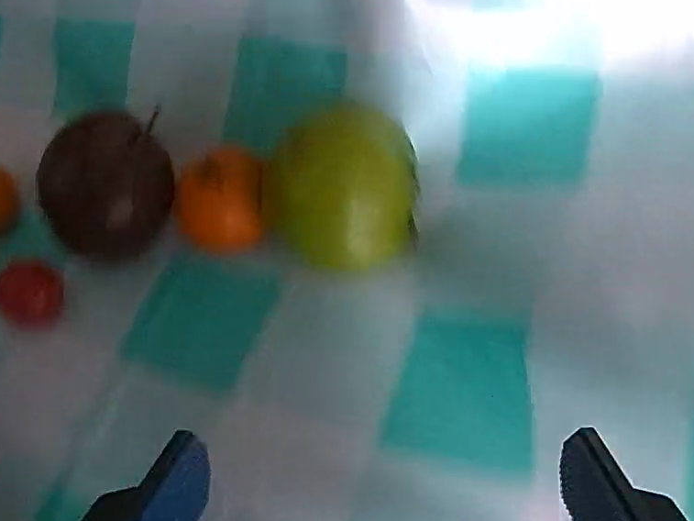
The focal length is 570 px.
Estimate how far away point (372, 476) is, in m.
0.208
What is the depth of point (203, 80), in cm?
26.3
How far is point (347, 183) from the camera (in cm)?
22.0
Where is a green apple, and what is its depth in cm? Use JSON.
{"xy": [346, 186], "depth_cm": 22.0}
